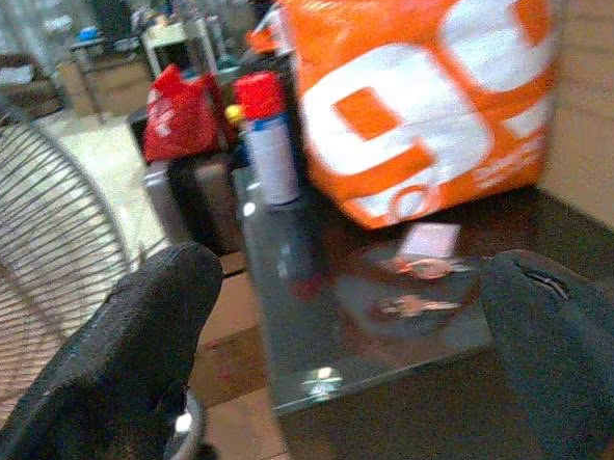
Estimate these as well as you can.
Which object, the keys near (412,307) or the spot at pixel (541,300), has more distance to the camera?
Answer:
The keys near (412,307).
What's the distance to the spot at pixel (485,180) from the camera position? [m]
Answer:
0.517m.
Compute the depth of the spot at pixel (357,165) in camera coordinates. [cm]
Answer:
49.8cm.
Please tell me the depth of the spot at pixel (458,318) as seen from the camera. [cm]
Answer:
39.3cm.
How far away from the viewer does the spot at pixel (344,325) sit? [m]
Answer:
0.415m.
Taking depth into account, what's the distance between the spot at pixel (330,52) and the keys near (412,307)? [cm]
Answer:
28.2cm.
